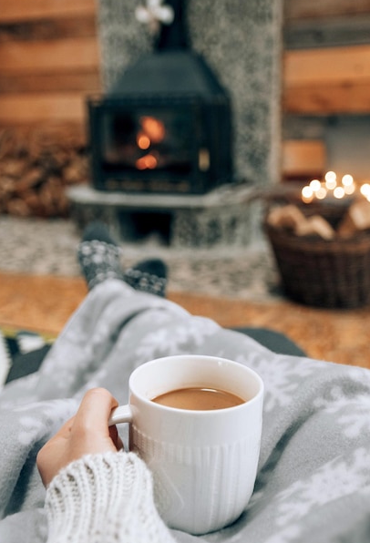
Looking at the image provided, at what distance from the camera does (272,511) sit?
0.47 metres

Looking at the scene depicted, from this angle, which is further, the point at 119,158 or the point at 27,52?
the point at 27,52

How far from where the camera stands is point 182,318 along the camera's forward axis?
2.65 feet

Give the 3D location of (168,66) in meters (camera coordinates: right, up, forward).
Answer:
(-0.08, 1.00, 2.82)

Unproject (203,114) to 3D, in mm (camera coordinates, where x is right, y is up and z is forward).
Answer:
(88, 741, 2731)

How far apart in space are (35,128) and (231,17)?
1528 millimetres

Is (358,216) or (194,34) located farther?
(194,34)

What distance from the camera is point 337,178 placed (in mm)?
2866

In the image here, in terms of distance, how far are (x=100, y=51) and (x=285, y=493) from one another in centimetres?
323

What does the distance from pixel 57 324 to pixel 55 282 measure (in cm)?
49

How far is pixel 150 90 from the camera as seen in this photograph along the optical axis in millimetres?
2819

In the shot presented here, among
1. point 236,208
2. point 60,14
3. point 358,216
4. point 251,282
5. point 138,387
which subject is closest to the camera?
point 138,387

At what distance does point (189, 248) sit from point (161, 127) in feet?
1.99

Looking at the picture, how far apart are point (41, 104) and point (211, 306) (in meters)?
2.26

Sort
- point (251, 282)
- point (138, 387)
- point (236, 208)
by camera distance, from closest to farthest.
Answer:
point (138, 387) → point (251, 282) → point (236, 208)

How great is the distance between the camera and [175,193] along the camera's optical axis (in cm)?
280

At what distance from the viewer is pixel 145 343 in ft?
2.54

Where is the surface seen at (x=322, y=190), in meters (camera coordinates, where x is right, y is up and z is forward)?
(0.59, 0.35, 2.49)

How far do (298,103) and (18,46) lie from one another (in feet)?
6.18

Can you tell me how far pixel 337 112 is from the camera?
2874mm

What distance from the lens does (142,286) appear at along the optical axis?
1.32 meters

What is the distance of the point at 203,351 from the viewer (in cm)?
75

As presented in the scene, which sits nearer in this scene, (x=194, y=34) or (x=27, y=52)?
(x=194, y=34)
